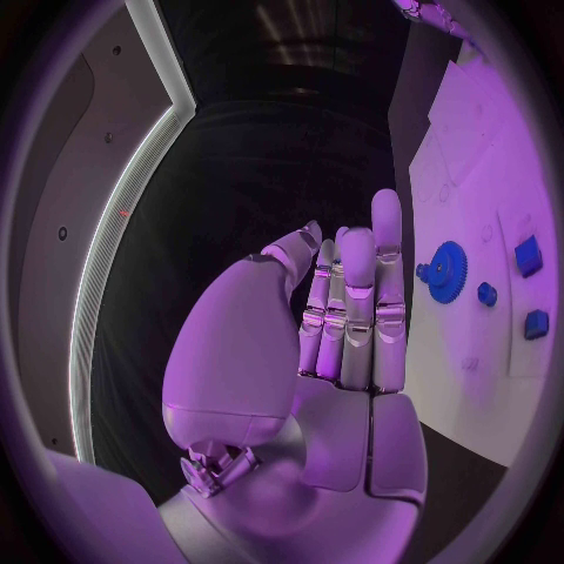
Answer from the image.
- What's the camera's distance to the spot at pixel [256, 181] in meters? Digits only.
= 0.672
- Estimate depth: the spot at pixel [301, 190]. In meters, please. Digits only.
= 0.632
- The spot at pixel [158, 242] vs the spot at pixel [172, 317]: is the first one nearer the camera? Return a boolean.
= false
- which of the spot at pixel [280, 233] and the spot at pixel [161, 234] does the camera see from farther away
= spot at pixel [161, 234]
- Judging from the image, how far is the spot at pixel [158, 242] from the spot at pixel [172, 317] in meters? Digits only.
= 0.374
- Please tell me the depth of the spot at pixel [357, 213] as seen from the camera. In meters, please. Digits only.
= 0.586
